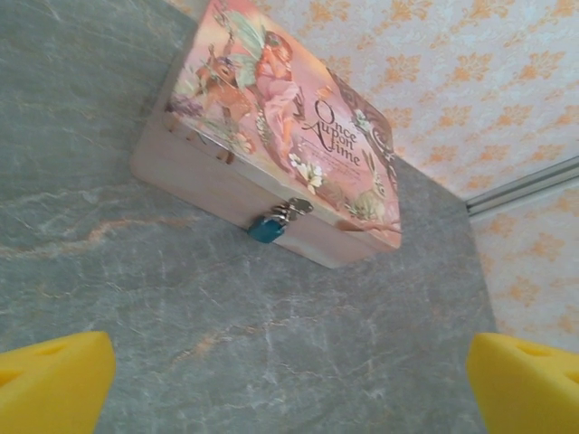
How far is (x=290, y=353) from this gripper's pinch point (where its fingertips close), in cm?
24.2

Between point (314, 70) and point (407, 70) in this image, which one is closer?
point (314, 70)

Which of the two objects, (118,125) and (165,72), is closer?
(118,125)

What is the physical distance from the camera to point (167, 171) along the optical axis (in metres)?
0.27

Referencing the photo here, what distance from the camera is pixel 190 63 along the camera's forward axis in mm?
247

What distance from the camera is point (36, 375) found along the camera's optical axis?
6.8 centimetres

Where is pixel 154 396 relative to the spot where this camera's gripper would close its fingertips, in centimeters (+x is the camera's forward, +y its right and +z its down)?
(14.2, -8.8, 8.5)

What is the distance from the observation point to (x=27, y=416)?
0.215 feet

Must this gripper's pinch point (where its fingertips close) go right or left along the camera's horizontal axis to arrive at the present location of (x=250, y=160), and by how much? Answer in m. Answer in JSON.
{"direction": "left", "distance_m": 0.026}

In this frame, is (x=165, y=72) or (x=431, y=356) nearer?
(x=165, y=72)

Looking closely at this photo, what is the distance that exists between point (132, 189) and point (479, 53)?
1.540ft

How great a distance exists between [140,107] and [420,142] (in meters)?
0.48

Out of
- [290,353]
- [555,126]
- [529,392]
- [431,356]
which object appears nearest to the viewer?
[529,392]

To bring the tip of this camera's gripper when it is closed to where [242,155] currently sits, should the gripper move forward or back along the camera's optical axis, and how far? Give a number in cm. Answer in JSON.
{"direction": "forward", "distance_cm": 15.4}

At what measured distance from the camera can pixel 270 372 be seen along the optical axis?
0.979 feet

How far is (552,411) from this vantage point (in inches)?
2.60

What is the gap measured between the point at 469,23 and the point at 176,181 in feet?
1.34

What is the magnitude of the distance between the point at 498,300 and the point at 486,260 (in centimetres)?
8.6

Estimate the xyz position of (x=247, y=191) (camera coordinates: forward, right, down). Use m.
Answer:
(0.278, -0.029, -0.021)

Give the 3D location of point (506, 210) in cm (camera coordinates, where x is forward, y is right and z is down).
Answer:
(74.9, 46.9, -1.6)

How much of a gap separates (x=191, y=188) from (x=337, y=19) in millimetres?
297

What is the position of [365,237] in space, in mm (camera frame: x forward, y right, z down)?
(321, 73, 18)

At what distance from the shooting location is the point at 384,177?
37.0cm

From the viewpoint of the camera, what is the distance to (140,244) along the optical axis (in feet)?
0.88

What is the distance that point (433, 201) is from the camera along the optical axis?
63.8 centimetres

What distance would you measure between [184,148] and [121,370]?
152 mm

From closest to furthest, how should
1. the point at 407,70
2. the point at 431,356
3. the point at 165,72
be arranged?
the point at 165,72 → the point at 431,356 → the point at 407,70
